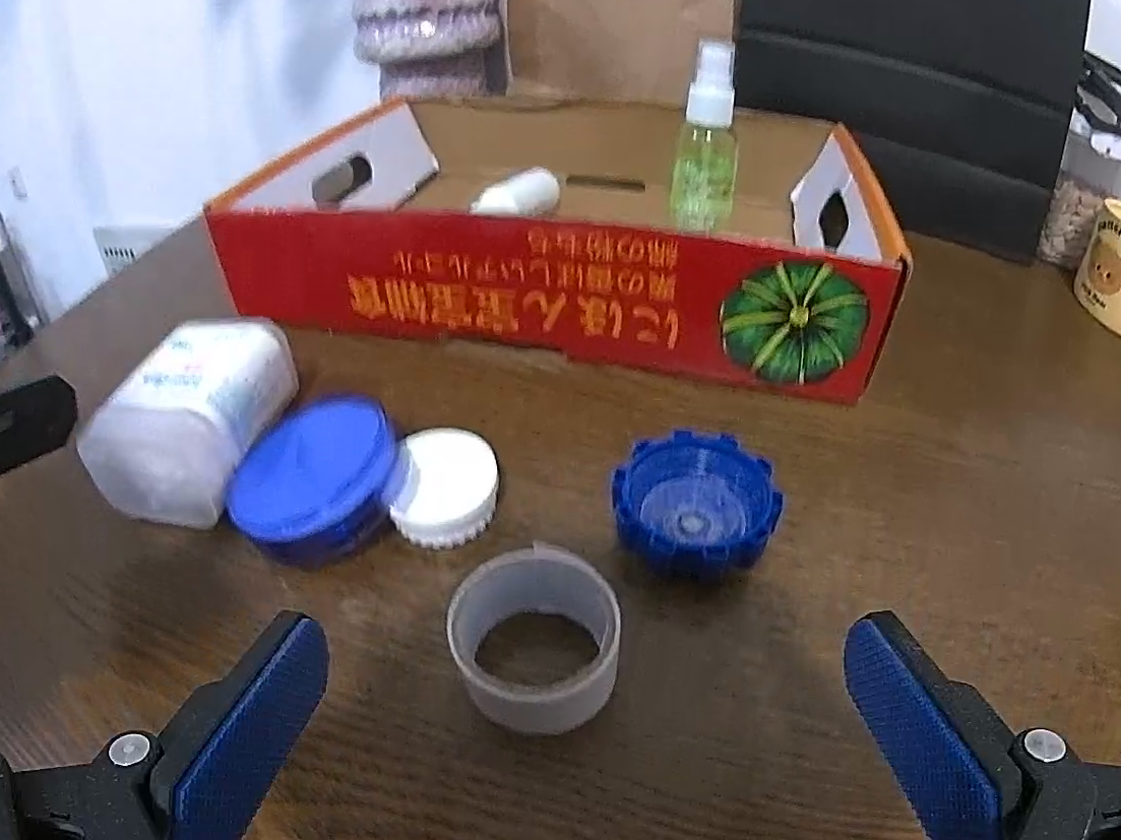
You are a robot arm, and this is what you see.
<question>From the camera's view, which side of the blue ridged cap at [695, 502] should you push, right or left, to slide it away from the round blue-lidded jar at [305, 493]?</question>
<answer>left</answer>
<question>Pulling the round blue-lidded jar to centre it in the picture: is the leading edge its right or left side?</question>
<answer>right</answer>
